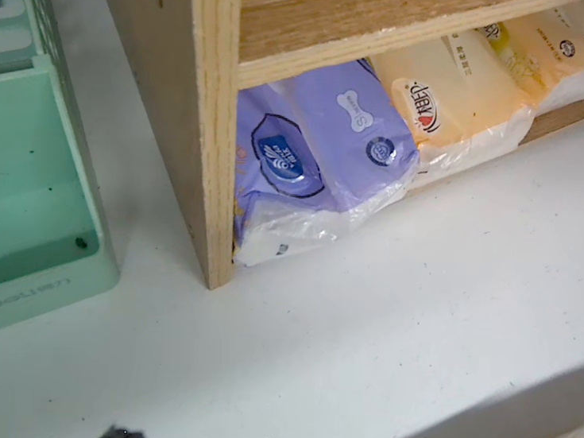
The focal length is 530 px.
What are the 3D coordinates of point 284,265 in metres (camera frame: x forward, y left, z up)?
(0.314, 0.001, -0.023)

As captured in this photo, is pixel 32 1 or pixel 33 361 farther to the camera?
pixel 33 361

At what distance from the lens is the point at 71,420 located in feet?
0.916

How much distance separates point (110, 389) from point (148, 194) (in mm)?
95

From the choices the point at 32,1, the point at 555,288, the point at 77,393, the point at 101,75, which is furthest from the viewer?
the point at 101,75

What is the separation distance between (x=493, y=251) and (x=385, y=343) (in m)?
0.091

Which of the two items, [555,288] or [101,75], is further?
[101,75]

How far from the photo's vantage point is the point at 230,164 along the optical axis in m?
0.192

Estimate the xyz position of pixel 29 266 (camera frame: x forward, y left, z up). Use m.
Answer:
(0.301, 0.124, -0.019)

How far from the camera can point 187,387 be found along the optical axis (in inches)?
11.31

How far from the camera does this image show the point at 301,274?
12.29 inches

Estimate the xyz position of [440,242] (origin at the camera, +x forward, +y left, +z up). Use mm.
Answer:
(326, -94, -14)

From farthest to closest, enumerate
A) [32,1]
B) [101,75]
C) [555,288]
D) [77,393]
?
1. [101,75]
2. [555,288]
3. [77,393]
4. [32,1]

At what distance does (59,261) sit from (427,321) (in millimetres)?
195

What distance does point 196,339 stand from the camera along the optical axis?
0.296m

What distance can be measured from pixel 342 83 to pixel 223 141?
0.367 feet

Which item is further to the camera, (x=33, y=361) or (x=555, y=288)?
(x=555, y=288)

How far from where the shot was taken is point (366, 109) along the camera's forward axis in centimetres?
26.9

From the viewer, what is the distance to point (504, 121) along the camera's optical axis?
11.27 inches

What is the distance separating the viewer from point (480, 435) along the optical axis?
0.940ft

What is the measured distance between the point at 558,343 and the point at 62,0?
371 mm

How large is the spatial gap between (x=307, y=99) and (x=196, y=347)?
130 millimetres

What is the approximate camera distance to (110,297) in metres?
0.301
